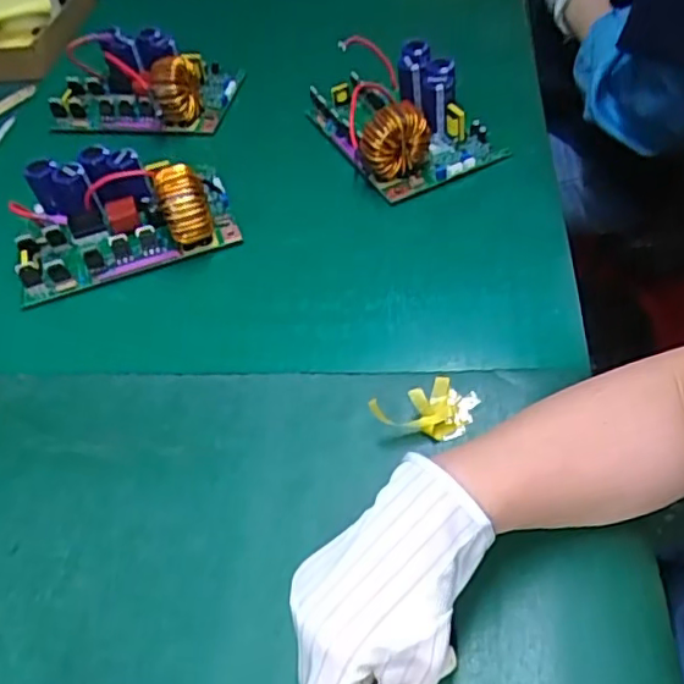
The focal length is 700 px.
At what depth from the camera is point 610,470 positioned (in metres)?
0.383

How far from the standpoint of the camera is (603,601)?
1.266 feet

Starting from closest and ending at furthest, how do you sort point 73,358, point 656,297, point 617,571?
point 617,571 → point 73,358 → point 656,297

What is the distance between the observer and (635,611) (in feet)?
1.246

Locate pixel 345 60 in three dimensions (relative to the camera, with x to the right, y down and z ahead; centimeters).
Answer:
(0.3, -29.1, 72.6)

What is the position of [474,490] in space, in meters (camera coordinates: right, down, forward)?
(0.069, 0.078, 0.361)

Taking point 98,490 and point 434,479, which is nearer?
point 434,479

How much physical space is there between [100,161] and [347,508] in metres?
0.389

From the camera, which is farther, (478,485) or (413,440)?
(413,440)

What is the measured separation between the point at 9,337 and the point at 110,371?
9.3 centimetres

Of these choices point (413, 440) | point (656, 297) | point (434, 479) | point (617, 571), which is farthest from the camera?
point (656, 297)

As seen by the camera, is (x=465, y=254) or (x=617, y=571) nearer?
(x=617, y=571)

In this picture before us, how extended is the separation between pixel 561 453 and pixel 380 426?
0.139m

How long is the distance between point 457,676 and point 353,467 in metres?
0.148

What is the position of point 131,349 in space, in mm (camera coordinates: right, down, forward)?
(-163, 6, 549)

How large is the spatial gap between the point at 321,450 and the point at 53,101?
537 millimetres

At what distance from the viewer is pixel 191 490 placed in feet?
1.544

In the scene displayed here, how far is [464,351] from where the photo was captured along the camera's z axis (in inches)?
20.43

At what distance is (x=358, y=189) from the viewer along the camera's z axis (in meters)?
0.674

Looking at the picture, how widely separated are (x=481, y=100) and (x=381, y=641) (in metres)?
0.867

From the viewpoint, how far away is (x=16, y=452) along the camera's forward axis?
504mm

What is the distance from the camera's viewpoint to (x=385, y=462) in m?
0.469

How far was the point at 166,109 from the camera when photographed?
0.736 meters
